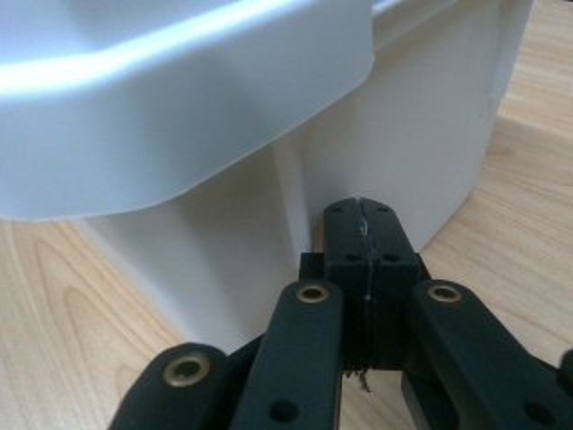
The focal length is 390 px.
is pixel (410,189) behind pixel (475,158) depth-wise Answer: No
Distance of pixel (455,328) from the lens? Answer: 2.4 in
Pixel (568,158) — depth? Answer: 8.2 in
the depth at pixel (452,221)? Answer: 7.5 in
